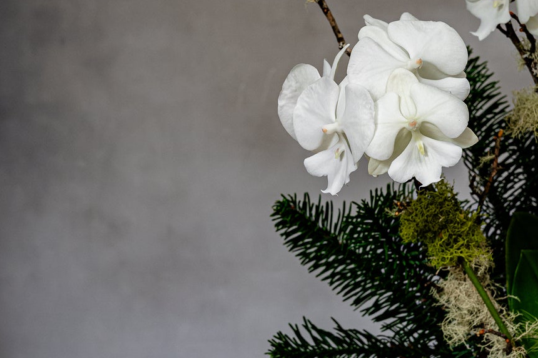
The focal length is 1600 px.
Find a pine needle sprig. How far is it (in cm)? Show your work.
Pixel: (362, 257)
Endpoints: (284, 196), (434, 315)
Size in pixels = √((434 - 284)² + (315 - 196)²) = 191 px
Actual size ≈ 10.4 cm
Distance = focal length · actual size / size in pixels = 1600 · 10.4 / 191 = 87.1 cm
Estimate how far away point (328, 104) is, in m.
0.778
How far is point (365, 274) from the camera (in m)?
0.868
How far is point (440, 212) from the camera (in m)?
0.802
